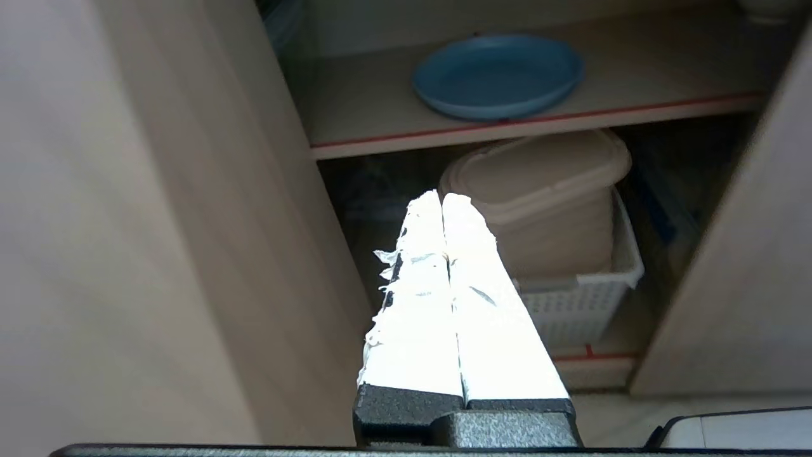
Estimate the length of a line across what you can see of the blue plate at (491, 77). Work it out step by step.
True size ≈ 19.6 cm
Opposite edges: (412, 82), (582, 73)
Size in pixels = √((582 - 412)² + (82 - 73)²) = 170 px
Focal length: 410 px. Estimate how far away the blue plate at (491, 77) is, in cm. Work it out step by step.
Distance from the camera = focal length × true size / size in pixels = 410 × 19.6 / 170 = 47.3 cm
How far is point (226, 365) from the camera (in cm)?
28.6
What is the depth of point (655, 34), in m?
0.527
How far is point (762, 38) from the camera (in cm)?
48.2
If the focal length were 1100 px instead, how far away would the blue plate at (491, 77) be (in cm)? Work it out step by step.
Distance from the camera = focal length × true size / size in pixels = 1100 × 19.6 / 170 = 126.8 cm
